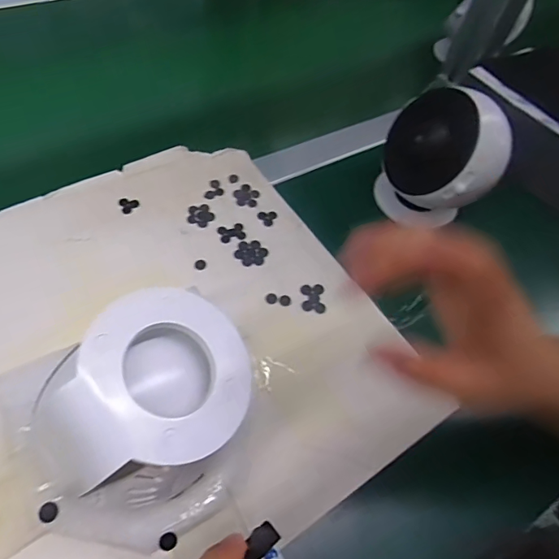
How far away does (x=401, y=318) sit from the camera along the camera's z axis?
15.83 inches

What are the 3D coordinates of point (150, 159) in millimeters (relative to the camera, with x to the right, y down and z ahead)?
(-130, -121, 458)

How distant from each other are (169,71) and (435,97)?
1.113m

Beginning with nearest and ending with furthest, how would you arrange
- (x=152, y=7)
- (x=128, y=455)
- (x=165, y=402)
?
(x=128, y=455), (x=165, y=402), (x=152, y=7)

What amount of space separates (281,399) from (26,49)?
1009 mm

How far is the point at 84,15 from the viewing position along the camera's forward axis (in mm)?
995

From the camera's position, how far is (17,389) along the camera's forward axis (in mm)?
294

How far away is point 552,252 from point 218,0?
3.643ft

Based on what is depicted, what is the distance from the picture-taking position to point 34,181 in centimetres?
106.6

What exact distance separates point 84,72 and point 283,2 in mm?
560

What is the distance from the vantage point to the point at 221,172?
47.1 cm

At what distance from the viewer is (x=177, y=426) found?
0.711ft

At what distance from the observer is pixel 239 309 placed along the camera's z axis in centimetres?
38.8

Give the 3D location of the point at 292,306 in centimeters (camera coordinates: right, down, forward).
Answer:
(1.0, 2.3, 39.9)

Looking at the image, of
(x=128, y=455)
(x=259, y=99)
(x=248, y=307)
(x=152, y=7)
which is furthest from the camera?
(x=259, y=99)

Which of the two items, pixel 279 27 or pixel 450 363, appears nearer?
pixel 450 363

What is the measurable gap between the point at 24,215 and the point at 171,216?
0.128m

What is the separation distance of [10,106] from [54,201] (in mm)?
767

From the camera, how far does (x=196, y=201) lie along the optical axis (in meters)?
0.447

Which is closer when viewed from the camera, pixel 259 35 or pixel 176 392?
pixel 176 392

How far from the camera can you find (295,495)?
0.309 m

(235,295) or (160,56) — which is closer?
(235,295)

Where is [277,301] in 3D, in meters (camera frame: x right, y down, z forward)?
(-0.002, 0.019, 0.397)
